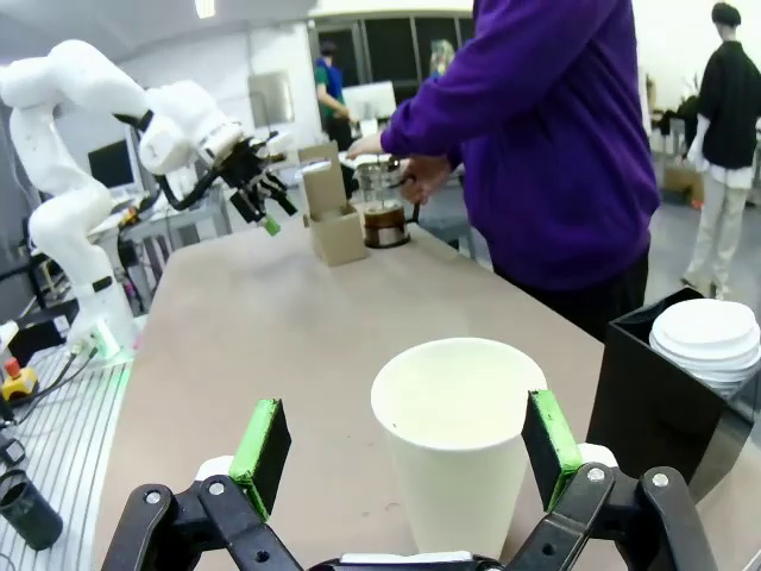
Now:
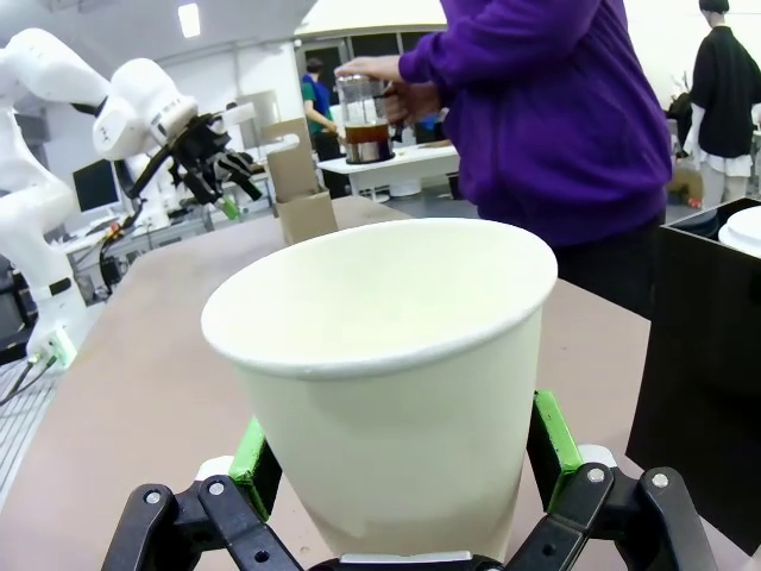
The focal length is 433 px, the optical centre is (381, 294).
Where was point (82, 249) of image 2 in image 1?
[102, 233]
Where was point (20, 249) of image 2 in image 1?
[66, 250]
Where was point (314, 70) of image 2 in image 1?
[328, 54]
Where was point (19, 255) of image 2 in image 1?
[65, 256]
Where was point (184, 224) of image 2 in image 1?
[202, 210]
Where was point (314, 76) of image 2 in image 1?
[328, 60]
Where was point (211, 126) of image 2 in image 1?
[256, 153]
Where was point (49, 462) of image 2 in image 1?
[138, 457]
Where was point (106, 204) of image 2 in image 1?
[121, 184]
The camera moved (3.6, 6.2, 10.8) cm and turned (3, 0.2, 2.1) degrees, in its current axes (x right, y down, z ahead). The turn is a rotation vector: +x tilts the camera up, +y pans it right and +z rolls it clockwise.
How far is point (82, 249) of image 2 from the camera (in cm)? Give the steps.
Same point in image 1: (102, 233)
Lens distortion: too large to triangulate
Depth ≈ 193.3 cm
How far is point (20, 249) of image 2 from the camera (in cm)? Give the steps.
Same point in image 1: (66, 250)
Lens distortion: too large to triangulate
Depth ≈ 64.1 cm
